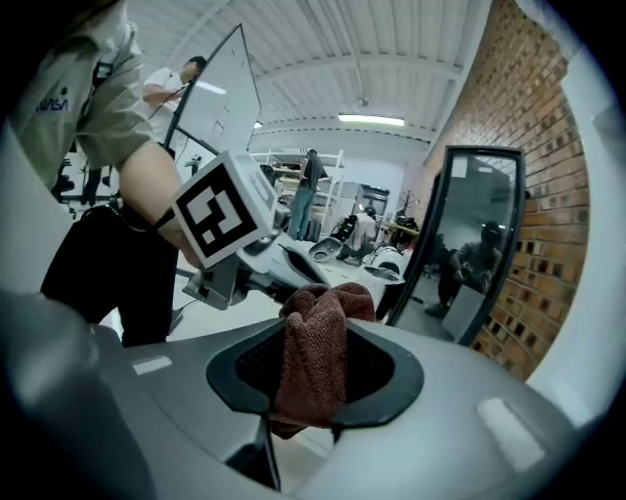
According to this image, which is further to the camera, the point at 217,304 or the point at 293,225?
the point at 293,225

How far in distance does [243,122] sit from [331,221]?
258.9 cm

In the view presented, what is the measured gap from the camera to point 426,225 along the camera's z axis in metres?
0.841

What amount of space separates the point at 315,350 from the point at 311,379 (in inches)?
0.81

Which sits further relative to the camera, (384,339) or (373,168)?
(373,168)

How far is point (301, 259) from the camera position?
18.7cm

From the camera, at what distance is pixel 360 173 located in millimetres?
3543

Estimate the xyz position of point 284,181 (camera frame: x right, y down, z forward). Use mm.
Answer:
(-700, -1458, 3141)

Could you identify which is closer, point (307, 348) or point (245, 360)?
point (245, 360)

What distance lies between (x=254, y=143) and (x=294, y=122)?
5.477 ft

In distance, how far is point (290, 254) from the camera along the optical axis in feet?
0.586

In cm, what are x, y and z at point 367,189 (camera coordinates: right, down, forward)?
(140.2, -149.6, 370.3)

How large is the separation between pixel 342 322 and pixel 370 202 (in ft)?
13.603

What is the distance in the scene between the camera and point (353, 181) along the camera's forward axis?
12.154ft

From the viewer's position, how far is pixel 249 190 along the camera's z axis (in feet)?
0.290

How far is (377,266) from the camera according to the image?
112.4 centimetres

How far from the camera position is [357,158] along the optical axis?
3.399m

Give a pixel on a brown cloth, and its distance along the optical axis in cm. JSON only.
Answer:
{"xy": [314, 356], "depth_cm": 7.1}
